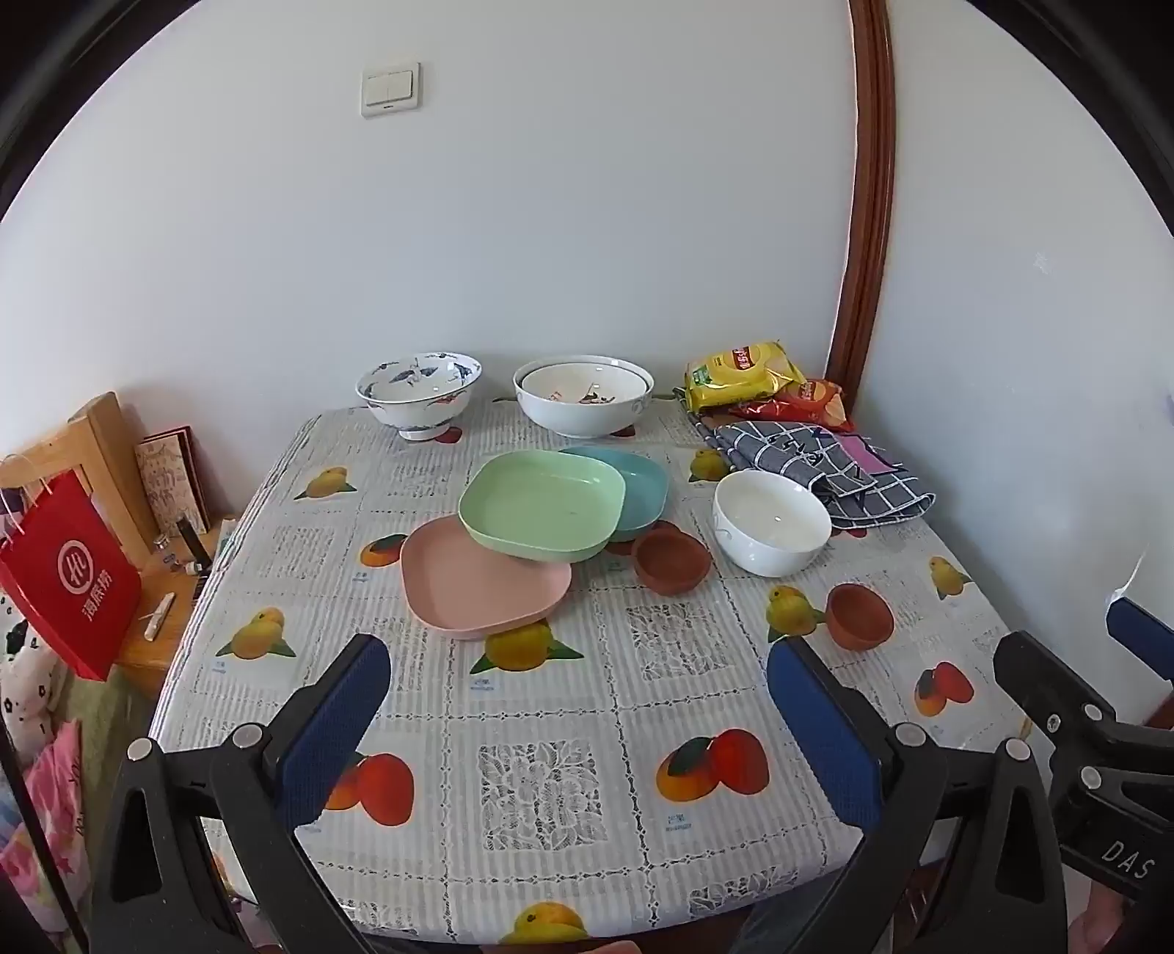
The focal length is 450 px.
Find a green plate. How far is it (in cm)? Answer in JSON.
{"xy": [536, 505], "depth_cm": 43.7}
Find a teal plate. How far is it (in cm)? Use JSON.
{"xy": [646, 481], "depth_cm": 51.2}
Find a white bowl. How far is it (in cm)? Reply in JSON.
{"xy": [772, 525], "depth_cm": 44.3}
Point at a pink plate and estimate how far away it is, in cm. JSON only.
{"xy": [467, 591], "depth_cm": 38.6}
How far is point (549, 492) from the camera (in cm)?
44.8
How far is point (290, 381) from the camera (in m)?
0.640
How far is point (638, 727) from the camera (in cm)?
29.5
